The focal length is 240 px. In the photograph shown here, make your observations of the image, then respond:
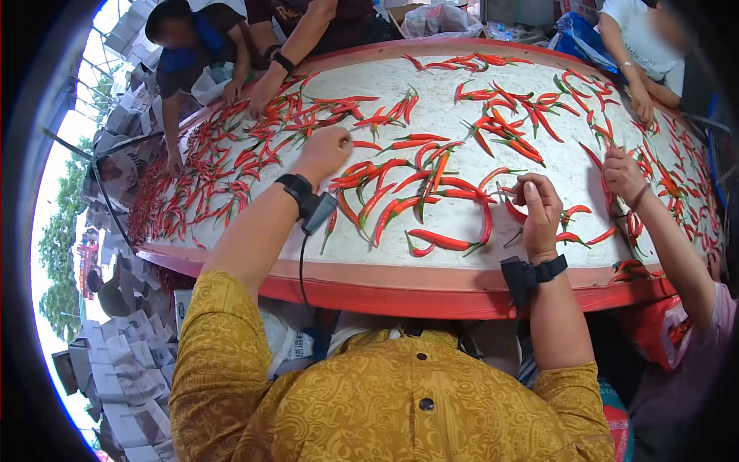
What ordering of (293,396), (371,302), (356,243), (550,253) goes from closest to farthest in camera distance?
(293,396)
(550,253)
(371,302)
(356,243)

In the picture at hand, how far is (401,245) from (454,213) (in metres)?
0.103

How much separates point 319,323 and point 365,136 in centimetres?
56.9

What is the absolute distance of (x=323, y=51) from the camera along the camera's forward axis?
1.767ft

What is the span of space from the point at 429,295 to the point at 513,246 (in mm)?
162

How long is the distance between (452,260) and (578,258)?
243 millimetres

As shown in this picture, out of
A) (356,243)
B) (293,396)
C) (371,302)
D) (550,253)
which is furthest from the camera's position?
(356,243)

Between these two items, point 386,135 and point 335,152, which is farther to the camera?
point 386,135

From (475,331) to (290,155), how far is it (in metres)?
0.542

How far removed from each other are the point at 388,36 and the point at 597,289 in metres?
0.937

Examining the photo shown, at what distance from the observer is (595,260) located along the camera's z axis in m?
0.304

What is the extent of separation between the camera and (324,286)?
38.0 centimetres

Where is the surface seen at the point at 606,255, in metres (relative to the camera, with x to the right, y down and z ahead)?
(0.417, 0.039, 0.296)

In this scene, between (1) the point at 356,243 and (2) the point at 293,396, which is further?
(1) the point at 356,243

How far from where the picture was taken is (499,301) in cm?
32.0

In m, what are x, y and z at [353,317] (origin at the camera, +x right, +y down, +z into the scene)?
(-0.073, 0.194, 0.525)

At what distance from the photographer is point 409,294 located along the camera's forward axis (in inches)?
13.91

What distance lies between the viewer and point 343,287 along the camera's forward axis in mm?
374

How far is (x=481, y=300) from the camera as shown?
324 mm

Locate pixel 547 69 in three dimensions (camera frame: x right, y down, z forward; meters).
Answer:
(0.431, -0.439, 0.397)

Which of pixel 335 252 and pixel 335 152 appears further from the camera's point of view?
pixel 335 252

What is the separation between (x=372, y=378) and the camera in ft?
0.656

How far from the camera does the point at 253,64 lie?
65.9cm
